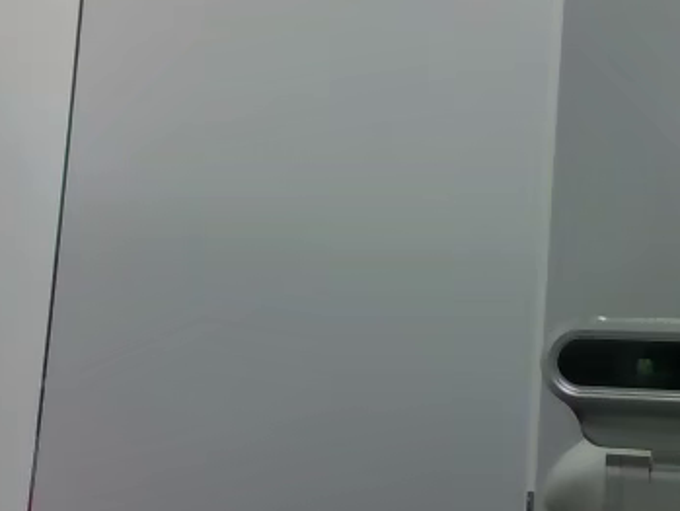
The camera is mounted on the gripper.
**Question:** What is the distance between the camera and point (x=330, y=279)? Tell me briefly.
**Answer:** In camera coordinates, point (x=330, y=279) has a depth of 91.2 centimetres.

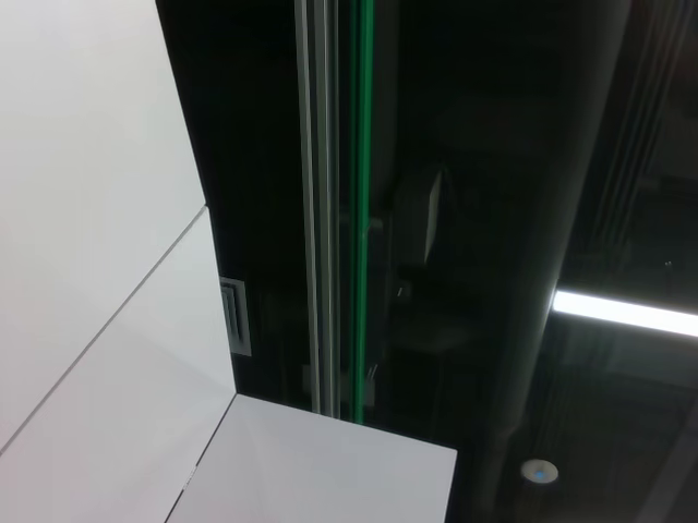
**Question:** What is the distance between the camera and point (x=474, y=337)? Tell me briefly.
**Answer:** In camera coordinates, point (x=474, y=337) has a depth of 297.5 centimetres.

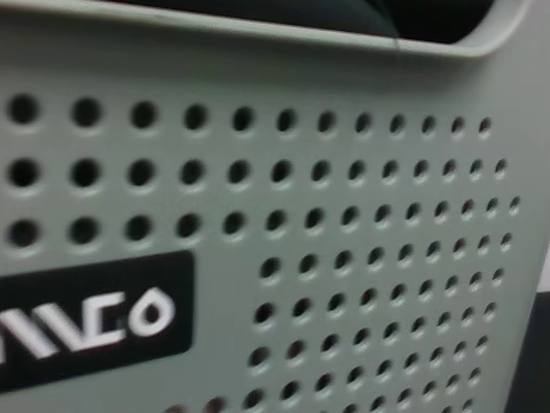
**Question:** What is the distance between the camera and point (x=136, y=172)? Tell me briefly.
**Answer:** In camera coordinates, point (x=136, y=172) has a depth of 12.8 centimetres.

